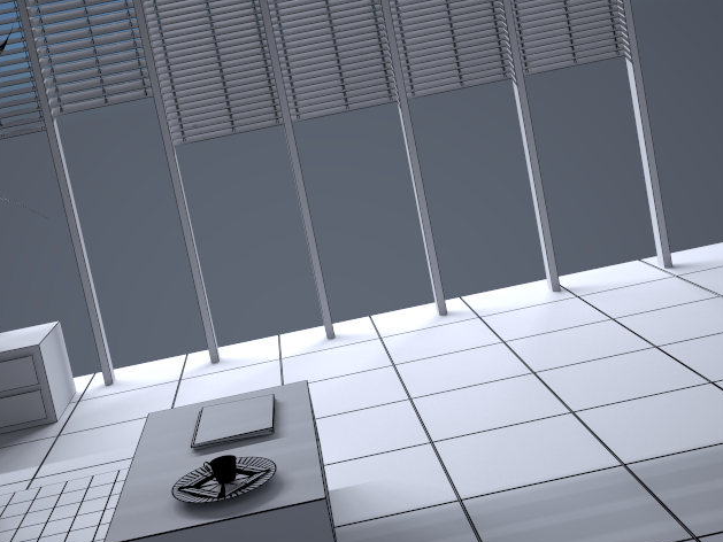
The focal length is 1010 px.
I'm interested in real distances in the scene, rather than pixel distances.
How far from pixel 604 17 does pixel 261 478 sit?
4188 mm

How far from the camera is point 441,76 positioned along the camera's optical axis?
6171 mm

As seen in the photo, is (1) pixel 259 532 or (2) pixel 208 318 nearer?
(1) pixel 259 532

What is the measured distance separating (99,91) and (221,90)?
731mm

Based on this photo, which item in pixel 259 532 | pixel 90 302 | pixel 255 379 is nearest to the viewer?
pixel 259 532

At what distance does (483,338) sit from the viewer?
5640 mm

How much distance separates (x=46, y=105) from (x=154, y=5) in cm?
87

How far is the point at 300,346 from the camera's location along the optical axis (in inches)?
245

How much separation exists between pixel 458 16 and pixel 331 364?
226 cm

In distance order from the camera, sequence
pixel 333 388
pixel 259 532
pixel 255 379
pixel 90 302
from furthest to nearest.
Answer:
pixel 90 302 > pixel 255 379 > pixel 333 388 > pixel 259 532

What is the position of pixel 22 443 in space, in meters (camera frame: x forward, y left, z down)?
(5.33, 1.78, 0.91)

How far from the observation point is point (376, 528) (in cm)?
359

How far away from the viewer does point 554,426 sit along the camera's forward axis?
4.20 metres

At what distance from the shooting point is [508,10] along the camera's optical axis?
6.02 m

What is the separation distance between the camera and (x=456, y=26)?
6122 millimetres

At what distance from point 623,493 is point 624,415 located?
716 mm

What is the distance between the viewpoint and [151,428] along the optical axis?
3.87 m

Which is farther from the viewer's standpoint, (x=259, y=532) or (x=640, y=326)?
(x=640, y=326)

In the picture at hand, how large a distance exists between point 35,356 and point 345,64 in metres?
2.48

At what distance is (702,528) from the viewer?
10.4ft

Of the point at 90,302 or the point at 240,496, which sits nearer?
the point at 240,496

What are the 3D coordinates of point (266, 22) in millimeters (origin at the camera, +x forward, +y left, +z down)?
(5891, 564, -1471)

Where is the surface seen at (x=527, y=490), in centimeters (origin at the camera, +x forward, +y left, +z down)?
(366, -58, 77)
